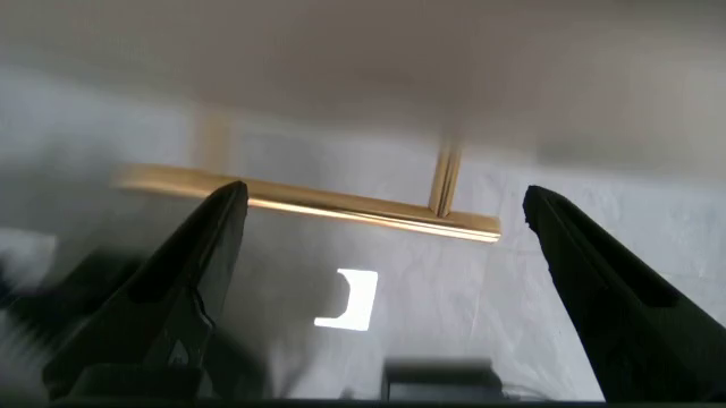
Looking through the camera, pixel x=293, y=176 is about 0.58 m away.
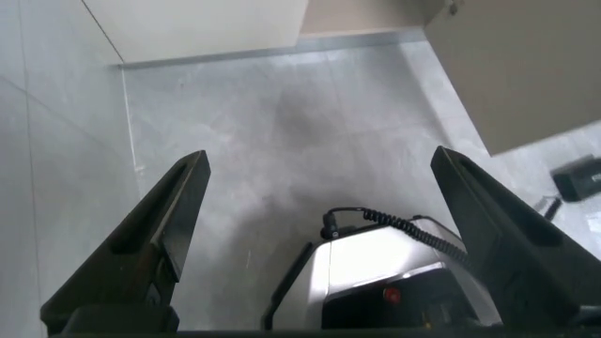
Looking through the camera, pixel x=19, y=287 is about 0.30 m away.
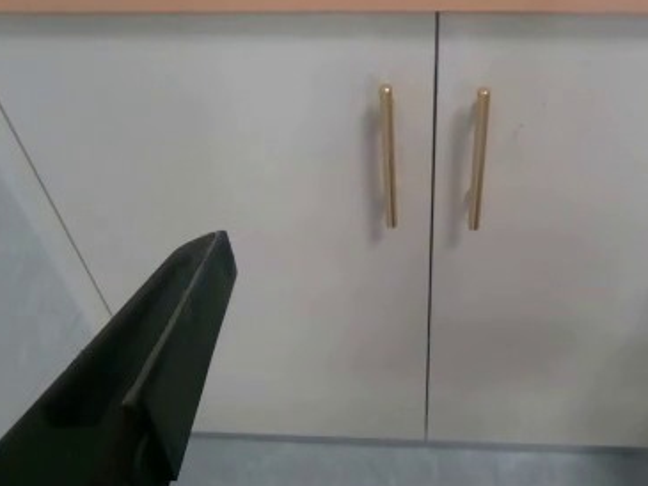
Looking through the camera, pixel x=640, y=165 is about 0.50 m away.
